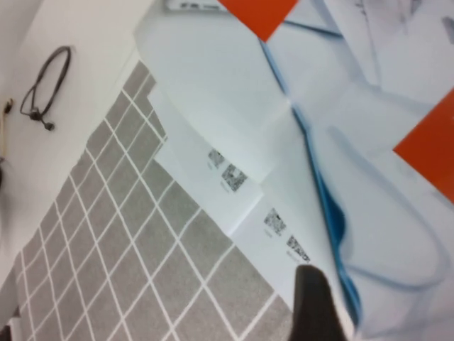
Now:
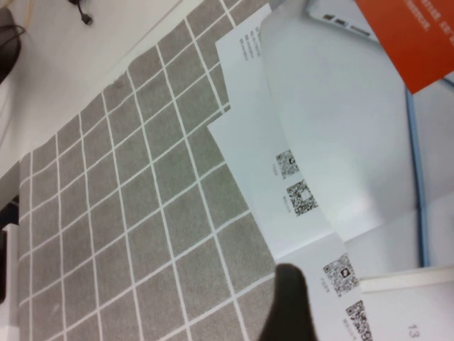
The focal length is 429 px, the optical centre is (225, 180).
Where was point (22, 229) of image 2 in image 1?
[23, 318]
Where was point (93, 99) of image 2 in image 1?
[64, 183]
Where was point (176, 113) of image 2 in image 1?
[129, 161]
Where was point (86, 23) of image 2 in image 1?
[49, 129]
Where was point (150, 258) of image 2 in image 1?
[132, 288]
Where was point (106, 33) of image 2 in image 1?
[66, 129]
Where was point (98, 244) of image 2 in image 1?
[87, 299]
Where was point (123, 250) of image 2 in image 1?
[108, 293]
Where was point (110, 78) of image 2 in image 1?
[74, 161]
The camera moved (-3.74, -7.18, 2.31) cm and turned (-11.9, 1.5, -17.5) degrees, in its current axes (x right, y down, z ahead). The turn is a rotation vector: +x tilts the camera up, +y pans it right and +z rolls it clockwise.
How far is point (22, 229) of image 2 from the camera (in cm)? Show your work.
In image 1: (23, 318)
Lens distortion: small
Corrected for the turn = (23, 318) rotated by (11.9, -1.5, 17.5) degrees = (-3, 160)
Shift in y = 160 - 229 = -69 px
Pixels from centre = 160 - 180 = -20 px
Depth = (focal length × move down - pixels from centre × move ahead) / shift = (429 × (-7.18) - (-20) × 2.31) / (-69) = (-3080.22 - (-46.2)) / (-69) = -3034.02 / (-69) = 44.0 cm
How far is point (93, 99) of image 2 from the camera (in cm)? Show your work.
In image 1: (64, 183)
Lens distortion: small
Corrected for the turn = (64, 183) rotated by (11.9, -1.5, 17.5) degrees = (66, 41)
Shift in y = 41 - 99 = -58 px
Pixels from centre = 41 - 180 = -139 px
Depth = (focal length × move down - pixels from centre × move ahead) / shift = (429 × (-7.18) - (-139) × 2.31) / (-58) = (-3080.22 - (-321.09)) / (-58) = -2759.13 / (-58) = 47.6 cm
